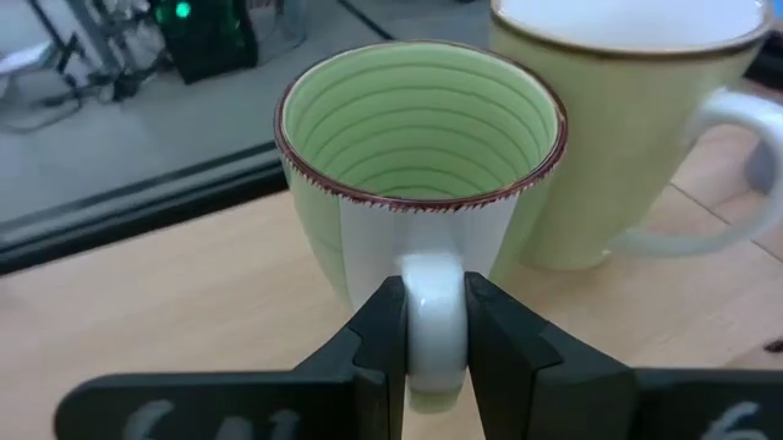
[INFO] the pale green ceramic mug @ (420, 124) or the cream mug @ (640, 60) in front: cream mug
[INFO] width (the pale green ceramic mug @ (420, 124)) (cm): 7.8
